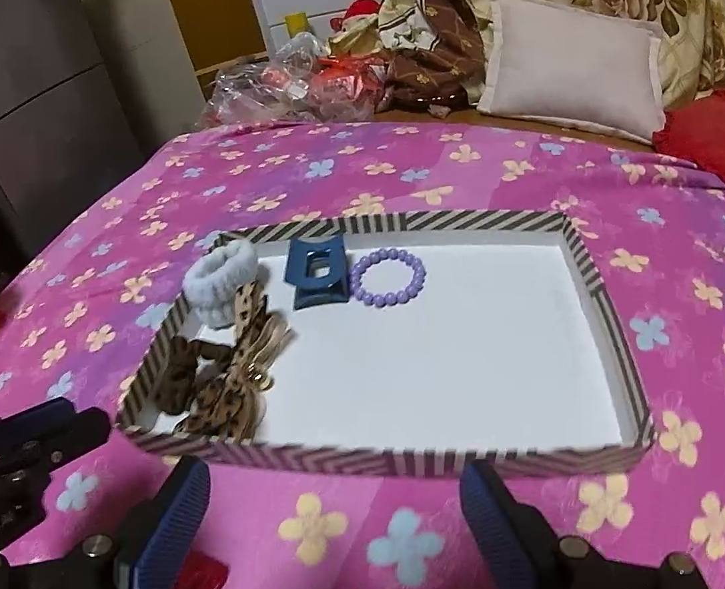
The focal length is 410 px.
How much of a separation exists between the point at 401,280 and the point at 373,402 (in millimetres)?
121

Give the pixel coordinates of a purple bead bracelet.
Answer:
[389, 279]

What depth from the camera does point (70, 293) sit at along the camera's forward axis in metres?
0.45

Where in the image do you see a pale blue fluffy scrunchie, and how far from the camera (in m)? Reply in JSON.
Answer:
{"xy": [216, 281], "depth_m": 0.306}

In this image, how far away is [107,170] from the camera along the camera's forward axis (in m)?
1.20

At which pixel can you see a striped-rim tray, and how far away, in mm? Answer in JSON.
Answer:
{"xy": [592, 276], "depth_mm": 271}

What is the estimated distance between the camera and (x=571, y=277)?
314 millimetres

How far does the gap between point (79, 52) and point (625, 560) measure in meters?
1.67

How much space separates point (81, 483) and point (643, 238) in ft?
1.84

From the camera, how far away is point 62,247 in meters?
0.59

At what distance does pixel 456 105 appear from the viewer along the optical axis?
815mm

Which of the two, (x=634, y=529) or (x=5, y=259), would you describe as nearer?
(x=634, y=529)

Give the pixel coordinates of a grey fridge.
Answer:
[15, 99]

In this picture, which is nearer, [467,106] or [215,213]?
[215,213]

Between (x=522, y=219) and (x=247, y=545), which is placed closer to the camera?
(x=247, y=545)

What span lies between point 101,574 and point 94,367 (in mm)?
346

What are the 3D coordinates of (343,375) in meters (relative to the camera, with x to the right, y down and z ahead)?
(-0.013, 0.055, 0.275)

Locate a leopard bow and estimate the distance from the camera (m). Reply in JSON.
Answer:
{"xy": [229, 379], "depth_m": 0.257}

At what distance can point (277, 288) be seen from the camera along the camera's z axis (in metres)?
0.36

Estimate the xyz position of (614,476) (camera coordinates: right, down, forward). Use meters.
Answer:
(0.150, 0.098, 0.187)

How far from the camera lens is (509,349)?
27.0 cm

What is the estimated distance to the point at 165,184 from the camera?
0.65m
